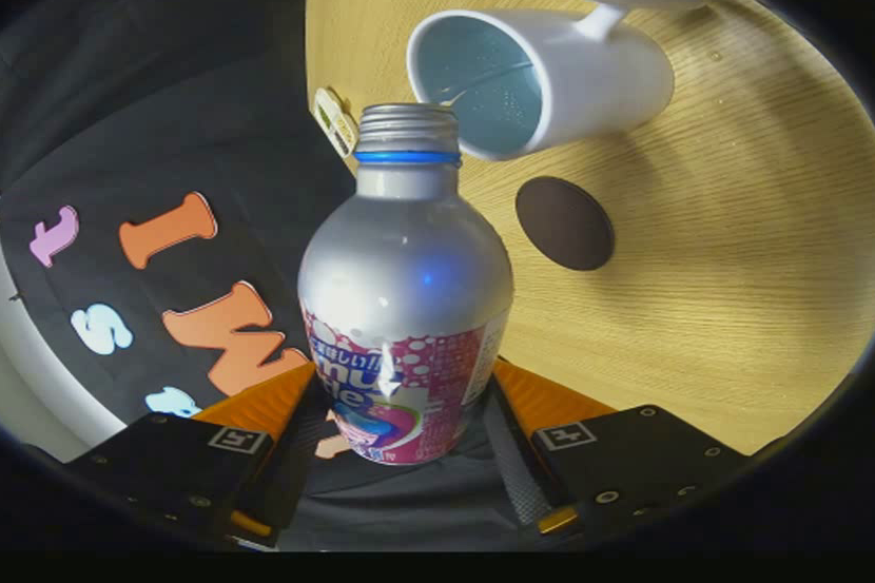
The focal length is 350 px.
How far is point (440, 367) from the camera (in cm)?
9.1
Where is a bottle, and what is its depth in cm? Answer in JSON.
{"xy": [404, 273], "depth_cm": 8.3}
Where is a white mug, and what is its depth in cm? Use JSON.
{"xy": [548, 78], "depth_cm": 7.3}
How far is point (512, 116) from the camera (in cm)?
12.3
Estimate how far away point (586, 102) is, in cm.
8.2
